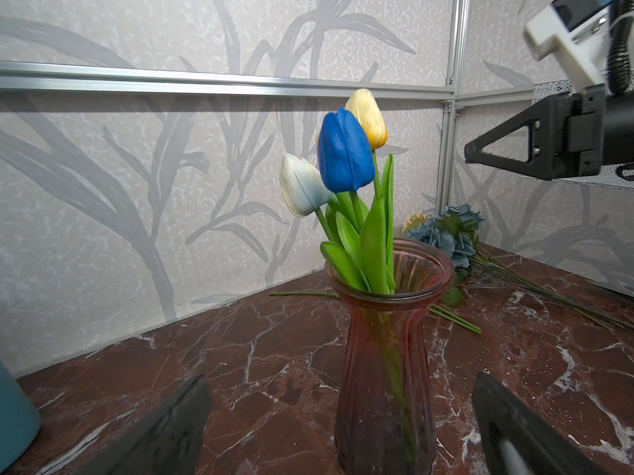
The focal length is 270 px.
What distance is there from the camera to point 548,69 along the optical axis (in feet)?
1.850

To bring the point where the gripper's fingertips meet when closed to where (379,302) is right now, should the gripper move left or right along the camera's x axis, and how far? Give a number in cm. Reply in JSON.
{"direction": "right", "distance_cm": 3.2}

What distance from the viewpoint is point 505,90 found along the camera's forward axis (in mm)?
628

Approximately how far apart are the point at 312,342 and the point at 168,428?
38.9cm

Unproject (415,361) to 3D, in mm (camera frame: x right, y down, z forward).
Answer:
(81, 95, 210)

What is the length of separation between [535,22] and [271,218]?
51.8 cm

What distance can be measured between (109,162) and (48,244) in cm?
14.9

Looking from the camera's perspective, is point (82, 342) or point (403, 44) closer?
point (82, 342)

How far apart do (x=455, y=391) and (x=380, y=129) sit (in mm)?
330

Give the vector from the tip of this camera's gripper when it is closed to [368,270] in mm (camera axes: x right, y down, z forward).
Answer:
(27, -29, 87)

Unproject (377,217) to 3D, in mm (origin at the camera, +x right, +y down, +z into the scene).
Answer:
(37, -11, 158)

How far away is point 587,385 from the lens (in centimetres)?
32.1

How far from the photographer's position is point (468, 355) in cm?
38.6

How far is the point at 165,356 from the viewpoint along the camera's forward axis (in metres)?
0.452

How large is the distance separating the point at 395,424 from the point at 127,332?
53.0 cm

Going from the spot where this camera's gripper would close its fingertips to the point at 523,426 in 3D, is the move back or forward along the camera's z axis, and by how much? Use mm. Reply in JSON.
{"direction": "back", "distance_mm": 30}

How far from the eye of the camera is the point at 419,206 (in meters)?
0.851

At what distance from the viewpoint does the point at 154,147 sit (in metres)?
0.485

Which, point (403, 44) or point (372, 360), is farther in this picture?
point (403, 44)

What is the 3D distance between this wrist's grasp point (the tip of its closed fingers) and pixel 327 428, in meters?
0.276

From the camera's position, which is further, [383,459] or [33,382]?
[33,382]

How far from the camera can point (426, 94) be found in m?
0.697

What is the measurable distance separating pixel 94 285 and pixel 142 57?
14.34 inches

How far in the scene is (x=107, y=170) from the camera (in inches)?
18.27

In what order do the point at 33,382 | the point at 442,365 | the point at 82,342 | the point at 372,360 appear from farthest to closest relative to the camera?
the point at 82,342, the point at 33,382, the point at 442,365, the point at 372,360

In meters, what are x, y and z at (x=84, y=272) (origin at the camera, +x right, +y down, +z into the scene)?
(-0.386, 0.056, 0.487)

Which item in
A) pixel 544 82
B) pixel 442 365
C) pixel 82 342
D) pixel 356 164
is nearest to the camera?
pixel 356 164
